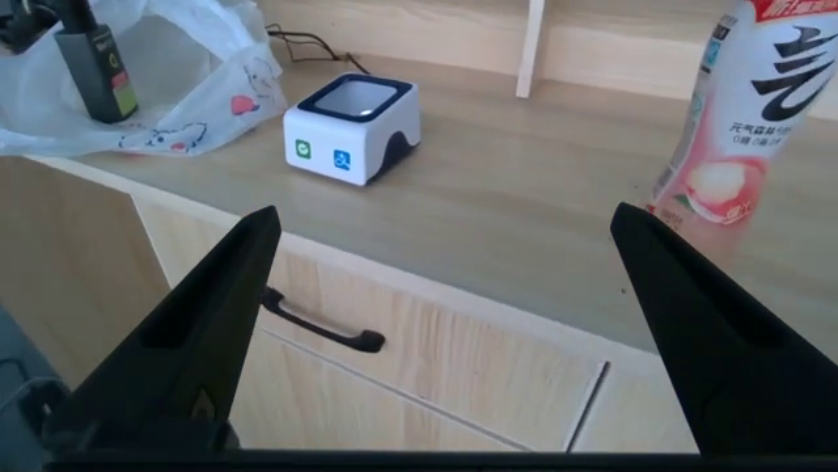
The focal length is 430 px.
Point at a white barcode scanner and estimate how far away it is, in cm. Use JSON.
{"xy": [350, 127], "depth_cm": 37.1}
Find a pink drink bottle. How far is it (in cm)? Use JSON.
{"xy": [740, 118], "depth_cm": 25.1}
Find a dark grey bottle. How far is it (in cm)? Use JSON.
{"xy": [96, 59], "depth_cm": 46.0}
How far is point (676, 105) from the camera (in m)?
0.551
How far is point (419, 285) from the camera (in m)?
0.314
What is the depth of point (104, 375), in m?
0.067
